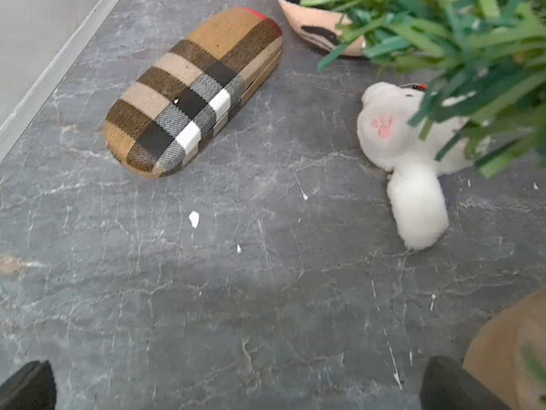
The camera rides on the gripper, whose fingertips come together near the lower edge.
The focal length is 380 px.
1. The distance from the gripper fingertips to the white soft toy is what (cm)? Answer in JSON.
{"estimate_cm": 16.8}
